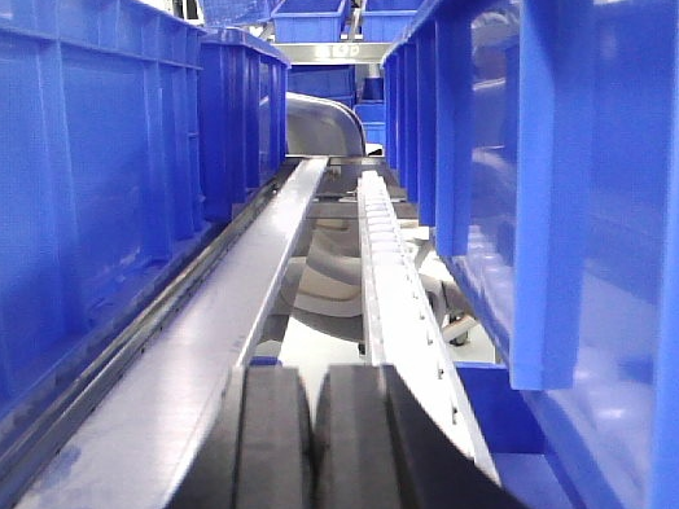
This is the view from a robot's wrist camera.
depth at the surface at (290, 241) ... 52 centimeters
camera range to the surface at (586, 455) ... 20 centimeters
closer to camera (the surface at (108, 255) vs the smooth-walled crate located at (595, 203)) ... the smooth-walled crate located at (595, 203)
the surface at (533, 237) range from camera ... 20 centimeters
